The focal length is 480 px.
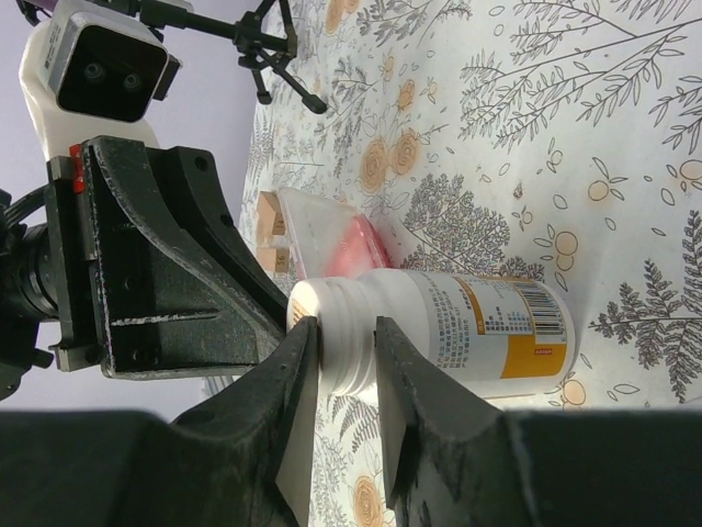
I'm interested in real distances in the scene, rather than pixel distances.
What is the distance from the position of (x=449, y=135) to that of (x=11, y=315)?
10.41 inches

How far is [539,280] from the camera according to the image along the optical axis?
206mm

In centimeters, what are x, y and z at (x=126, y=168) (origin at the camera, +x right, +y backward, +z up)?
(-9.0, -18.9, 3.8)

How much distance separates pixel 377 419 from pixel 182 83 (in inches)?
23.27

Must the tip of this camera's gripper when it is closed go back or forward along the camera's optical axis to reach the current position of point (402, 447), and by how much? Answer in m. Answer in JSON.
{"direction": "back", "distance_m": 0.062}

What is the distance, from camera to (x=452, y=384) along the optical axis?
0.090 meters

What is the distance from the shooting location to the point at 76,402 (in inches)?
30.18

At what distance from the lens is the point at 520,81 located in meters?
0.224

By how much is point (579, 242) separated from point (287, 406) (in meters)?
0.151

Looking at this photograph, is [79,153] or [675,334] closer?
[675,334]

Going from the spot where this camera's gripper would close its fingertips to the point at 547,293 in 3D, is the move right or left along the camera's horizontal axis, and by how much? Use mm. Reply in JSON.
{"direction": "right", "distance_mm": 82}

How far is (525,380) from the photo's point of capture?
18.2cm

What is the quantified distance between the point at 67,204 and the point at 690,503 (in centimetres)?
22.2

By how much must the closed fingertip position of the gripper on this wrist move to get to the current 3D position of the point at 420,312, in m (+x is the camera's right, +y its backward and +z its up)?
(0.024, -0.010, 0.004)

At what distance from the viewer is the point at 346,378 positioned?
14.5cm

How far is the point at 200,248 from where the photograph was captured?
186 mm

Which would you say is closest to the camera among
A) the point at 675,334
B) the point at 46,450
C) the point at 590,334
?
the point at 46,450

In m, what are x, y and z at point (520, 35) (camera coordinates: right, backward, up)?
(0.081, -0.226, 0.109)

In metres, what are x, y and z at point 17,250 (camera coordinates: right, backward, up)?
(-0.167, -0.235, 0.006)

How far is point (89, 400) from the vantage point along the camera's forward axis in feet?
2.543

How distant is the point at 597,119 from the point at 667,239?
0.057 meters

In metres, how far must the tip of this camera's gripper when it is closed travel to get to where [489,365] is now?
0.057

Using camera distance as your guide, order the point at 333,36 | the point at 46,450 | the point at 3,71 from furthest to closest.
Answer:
the point at 3,71, the point at 333,36, the point at 46,450

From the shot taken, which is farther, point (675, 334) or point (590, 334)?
point (590, 334)

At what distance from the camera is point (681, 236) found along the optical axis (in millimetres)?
155

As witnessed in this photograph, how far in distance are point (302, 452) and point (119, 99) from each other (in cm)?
19.1

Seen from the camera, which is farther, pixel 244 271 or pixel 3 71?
pixel 3 71
